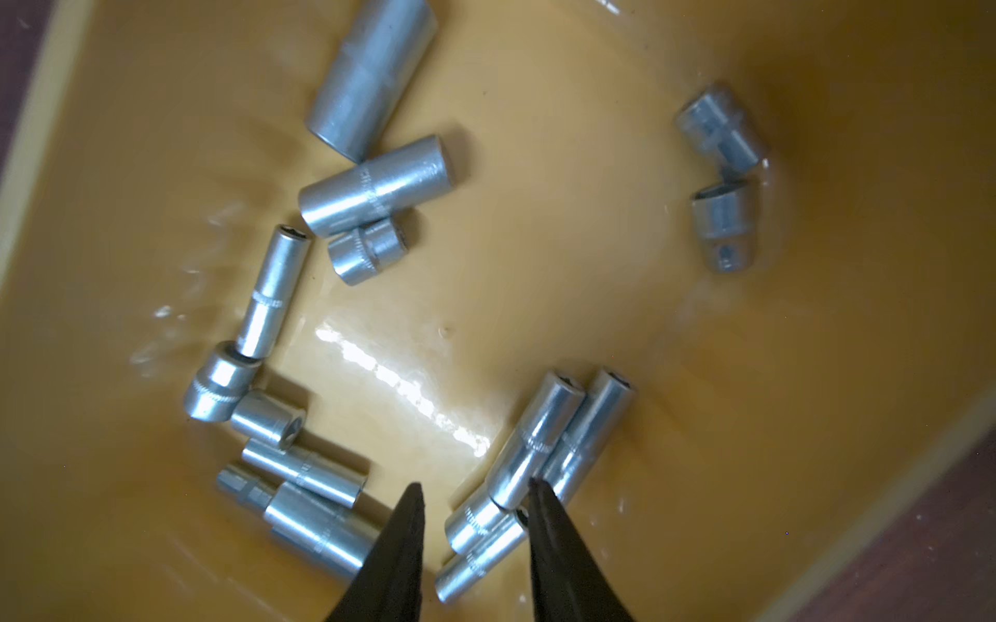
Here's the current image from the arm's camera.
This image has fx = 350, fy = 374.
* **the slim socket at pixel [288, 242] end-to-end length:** 1.8 in
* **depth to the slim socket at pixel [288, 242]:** 4.6 in
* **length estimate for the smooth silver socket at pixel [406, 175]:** 1.9 in
